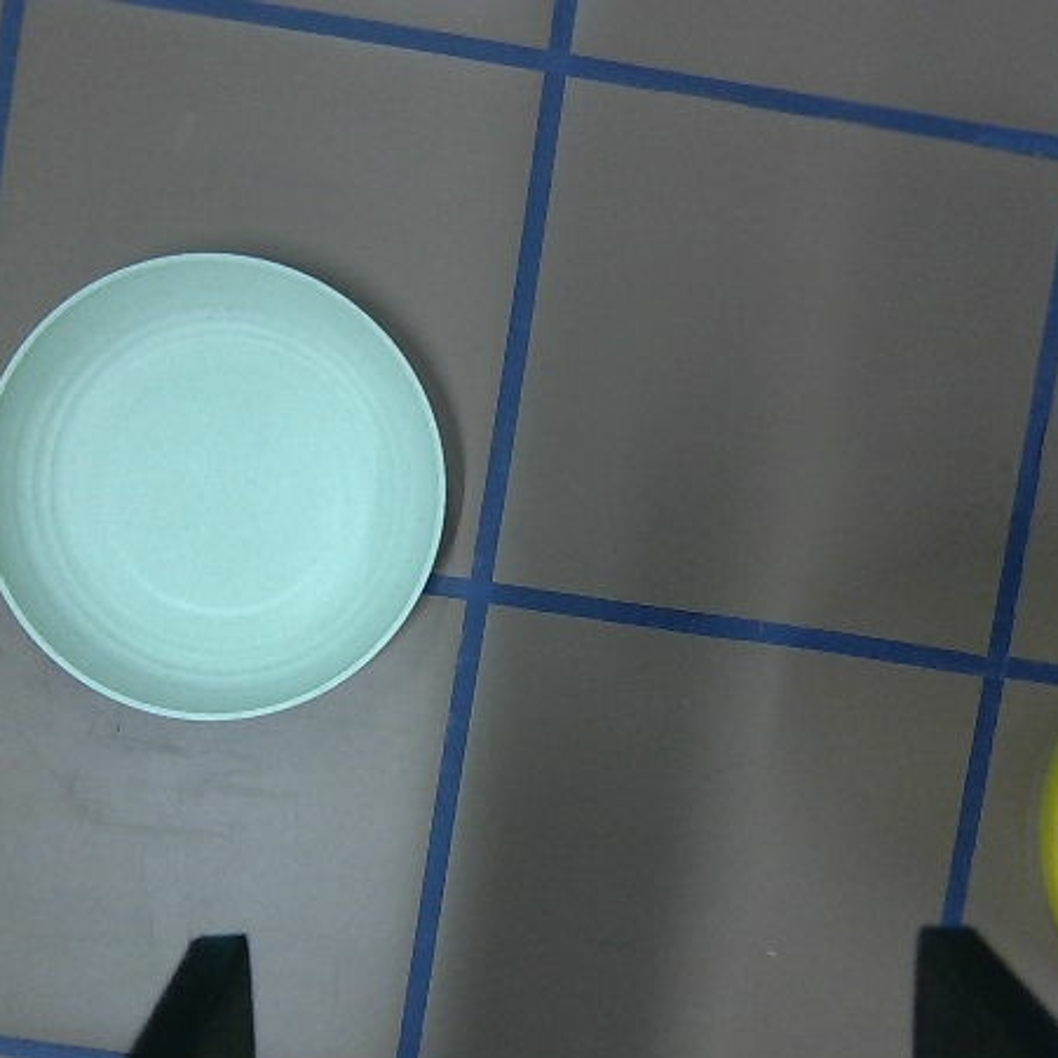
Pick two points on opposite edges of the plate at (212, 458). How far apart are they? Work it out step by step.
Real span ≈ 20.0 cm
Opposite edges: (211, 254), (211, 719)
Span in the image = 719 - 254 = 465 px
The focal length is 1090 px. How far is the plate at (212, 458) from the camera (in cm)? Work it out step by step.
Distance from the camera = focal length × real span / span in the image = 1090 × 20.0 / 465 = 46.9 cm
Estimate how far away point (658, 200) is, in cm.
49.5
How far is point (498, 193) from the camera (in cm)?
49.3
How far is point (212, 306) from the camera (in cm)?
48.1
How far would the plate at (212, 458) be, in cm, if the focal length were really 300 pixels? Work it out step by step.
Distance from the camera = focal length × real span / span in the image = 300 × 20.0 / 465 = 12.9 cm
